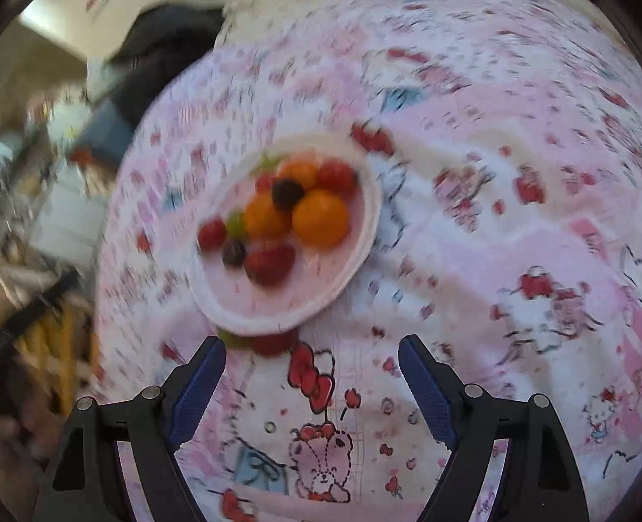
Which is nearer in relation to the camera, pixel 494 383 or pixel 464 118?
pixel 494 383

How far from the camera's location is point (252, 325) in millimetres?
185

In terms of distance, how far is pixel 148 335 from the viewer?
251 mm

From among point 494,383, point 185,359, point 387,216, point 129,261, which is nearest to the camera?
point 494,383

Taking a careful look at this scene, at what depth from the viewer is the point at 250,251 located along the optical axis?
0.245 metres

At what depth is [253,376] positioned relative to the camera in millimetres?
200

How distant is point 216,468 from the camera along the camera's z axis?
6.03 inches

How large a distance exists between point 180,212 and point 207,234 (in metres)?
0.102

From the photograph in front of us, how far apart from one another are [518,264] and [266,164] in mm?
251

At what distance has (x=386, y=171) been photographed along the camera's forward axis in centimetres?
20.5

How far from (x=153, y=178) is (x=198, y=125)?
0.396 feet

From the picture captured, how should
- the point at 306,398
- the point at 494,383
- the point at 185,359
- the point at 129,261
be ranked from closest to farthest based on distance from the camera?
1. the point at 494,383
2. the point at 306,398
3. the point at 185,359
4. the point at 129,261

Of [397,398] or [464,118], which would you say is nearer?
[397,398]

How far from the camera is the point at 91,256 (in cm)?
176.3

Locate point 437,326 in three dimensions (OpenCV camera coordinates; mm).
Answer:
(72, 39, 146)

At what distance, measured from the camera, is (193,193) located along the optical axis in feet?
0.976

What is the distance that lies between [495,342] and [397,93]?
237 mm

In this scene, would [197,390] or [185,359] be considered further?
[185,359]

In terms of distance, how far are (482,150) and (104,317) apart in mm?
549

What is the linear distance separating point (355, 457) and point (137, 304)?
0.324m

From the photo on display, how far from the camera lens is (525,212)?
0.469 feet

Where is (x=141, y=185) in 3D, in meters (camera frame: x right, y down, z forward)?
(-0.306, -0.132, 0.357)

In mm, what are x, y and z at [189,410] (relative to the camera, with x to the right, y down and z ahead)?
(-44, 51, 70)
